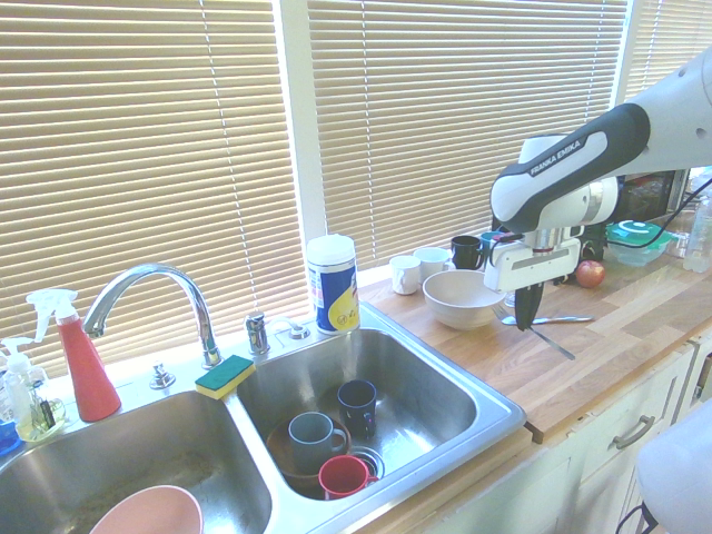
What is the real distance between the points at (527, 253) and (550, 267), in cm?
7.2
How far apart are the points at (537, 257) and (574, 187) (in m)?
0.265
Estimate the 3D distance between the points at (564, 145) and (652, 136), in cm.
9.7
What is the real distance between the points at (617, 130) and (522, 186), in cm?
14.9
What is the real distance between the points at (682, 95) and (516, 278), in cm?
39.4
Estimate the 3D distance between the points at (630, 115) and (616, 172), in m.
0.063
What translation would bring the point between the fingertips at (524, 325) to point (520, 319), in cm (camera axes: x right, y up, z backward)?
-1.1, 1.1, 0.7
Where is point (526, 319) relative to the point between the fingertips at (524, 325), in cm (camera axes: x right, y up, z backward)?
-0.4, 1.3, 2.0
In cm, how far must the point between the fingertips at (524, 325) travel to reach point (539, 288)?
8.1
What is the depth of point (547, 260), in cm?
79.3
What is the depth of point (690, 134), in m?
0.426
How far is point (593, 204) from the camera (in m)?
0.624
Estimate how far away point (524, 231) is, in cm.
63.3
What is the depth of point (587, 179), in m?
0.514
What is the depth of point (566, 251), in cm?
80.8
